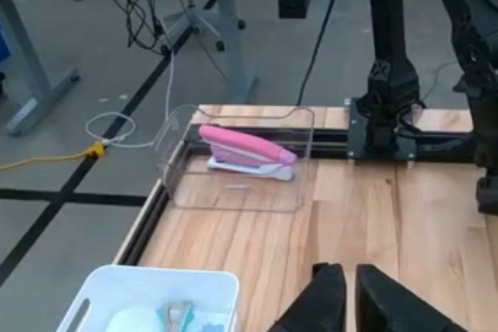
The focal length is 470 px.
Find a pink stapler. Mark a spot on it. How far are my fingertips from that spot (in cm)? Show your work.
Where the fingertips would meet: pixel (352, 289), depth ≈ 11.0 cm
Pink stapler: pixel (245, 154), depth ≈ 81.9 cm
Ahead = object depth - fingertip depth = 81.9 - 11.0 = 70.9 cm
Right of the fingertips ≈ -12.1 cm
Down from the fingertips ≈ -11.1 cm
Straight-line distance = √(ahead² + right² + down²) = √(70.9² + (-12.1)² + (-11.1)²) = 72.8 cm
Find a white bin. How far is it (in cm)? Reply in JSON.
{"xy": [123, 295], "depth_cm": 61.9}
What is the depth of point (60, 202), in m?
2.16
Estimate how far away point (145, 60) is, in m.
3.26
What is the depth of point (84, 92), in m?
2.96
